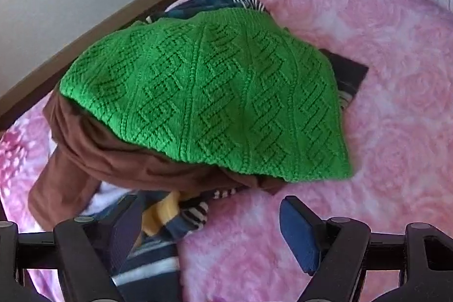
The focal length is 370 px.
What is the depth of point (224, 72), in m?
0.480
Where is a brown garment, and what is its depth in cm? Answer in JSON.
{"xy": [90, 156], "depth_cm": 46.2}
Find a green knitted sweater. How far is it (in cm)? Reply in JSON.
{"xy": [221, 87], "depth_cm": 47.2}
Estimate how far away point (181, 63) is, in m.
0.486
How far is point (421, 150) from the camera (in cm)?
48.3
